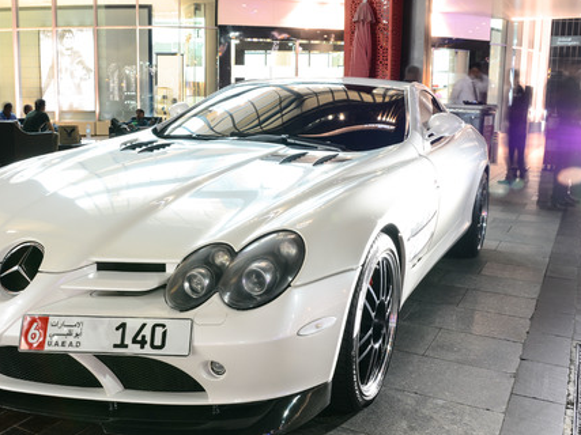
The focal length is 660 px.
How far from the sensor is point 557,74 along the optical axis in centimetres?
997

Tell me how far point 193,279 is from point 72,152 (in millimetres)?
1683

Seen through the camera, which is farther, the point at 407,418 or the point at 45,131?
the point at 45,131

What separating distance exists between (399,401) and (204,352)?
3.90 ft

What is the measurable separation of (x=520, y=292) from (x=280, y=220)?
2945mm

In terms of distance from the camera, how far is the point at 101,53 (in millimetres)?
21981

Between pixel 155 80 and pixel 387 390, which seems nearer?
pixel 387 390

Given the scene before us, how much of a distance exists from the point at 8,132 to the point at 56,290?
1063 cm

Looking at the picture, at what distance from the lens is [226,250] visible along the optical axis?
2.21m

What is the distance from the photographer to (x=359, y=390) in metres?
2.63

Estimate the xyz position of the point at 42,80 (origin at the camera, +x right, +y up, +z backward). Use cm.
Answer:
(-844, 467, -2201)

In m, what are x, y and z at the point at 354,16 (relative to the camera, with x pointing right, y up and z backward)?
(0.93, 2.95, -9.91)

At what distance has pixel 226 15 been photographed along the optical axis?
21.8 meters

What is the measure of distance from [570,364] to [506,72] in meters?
22.2

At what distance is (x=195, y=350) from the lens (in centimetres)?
204

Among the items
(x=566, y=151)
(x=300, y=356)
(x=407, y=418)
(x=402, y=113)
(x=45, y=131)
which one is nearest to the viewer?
(x=300, y=356)

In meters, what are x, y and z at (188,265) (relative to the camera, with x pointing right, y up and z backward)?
(-0.34, -0.16, -2.15)

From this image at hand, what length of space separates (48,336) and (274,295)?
74cm

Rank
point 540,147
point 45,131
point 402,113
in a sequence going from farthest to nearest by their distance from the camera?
point 540,147, point 45,131, point 402,113

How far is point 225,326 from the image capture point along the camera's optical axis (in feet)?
6.74

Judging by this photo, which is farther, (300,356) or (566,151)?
(566,151)

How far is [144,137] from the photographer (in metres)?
3.82

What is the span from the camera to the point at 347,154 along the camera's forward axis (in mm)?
3269
